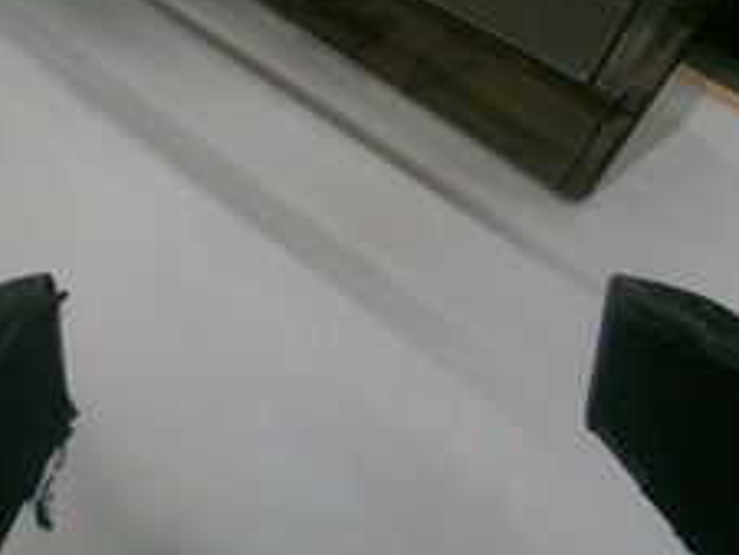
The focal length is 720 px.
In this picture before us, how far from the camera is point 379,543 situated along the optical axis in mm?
148

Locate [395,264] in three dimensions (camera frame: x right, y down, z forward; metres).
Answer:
(0.007, -0.004, 0.217)

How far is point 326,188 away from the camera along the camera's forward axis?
23.4 centimetres

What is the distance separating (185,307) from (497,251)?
10.9 cm

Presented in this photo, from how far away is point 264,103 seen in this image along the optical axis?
26.0 cm

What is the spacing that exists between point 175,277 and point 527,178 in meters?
0.152

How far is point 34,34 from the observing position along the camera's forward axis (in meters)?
0.245

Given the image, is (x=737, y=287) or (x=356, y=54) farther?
(x=356, y=54)

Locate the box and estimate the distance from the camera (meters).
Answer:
(494, 14), 0.193 meters

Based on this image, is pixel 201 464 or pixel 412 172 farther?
pixel 412 172

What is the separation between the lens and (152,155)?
0.710 feet

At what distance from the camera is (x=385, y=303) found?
0.203m

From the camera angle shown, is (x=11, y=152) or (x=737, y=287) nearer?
(x=11, y=152)

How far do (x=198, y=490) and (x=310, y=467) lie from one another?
2.6cm

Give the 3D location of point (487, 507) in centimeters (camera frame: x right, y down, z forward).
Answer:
(2.6, 5.2, 16.5)

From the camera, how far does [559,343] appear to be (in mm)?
216

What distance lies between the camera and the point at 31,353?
0.271 ft

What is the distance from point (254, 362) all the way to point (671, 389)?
0.102 m
